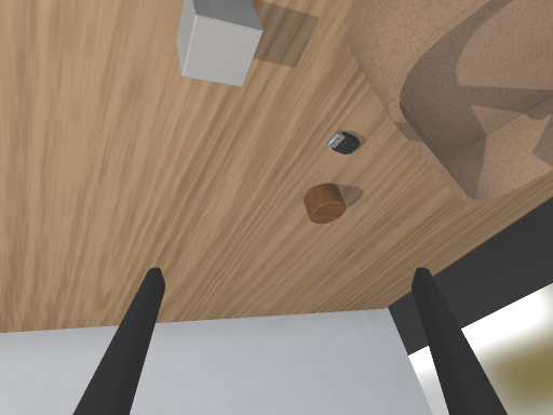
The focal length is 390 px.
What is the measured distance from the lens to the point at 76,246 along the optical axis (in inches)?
14.92

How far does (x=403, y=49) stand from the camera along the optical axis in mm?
207

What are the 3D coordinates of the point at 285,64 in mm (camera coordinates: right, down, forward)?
(6, -99, 268)

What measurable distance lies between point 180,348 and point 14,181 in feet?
1.208

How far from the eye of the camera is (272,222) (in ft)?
1.411

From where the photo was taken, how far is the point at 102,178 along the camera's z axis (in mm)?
313

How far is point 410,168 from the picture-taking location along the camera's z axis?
0.410 meters

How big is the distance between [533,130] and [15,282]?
21.18 inches

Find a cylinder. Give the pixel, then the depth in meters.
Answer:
[324,203], 0.380 meters

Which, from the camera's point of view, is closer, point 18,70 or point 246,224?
point 18,70

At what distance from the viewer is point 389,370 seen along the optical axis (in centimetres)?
72.6

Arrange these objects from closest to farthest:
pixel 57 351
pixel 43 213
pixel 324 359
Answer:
pixel 43 213 < pixel 57 351 < pixel 324 359

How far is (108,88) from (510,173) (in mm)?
353

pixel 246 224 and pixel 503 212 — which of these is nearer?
pixel 246 224

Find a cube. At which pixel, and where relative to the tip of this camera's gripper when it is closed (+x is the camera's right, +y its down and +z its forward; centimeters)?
(217,40), offset (-3.4, -11.0, 7.6)

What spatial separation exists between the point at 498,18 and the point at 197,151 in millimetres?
244

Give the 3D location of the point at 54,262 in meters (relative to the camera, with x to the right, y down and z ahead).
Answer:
(-0.224, 0.055, 0.391)

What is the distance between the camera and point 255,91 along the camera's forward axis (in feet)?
0.919

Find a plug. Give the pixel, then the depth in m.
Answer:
(344,143), 0.335 m

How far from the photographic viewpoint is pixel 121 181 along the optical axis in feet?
1.052
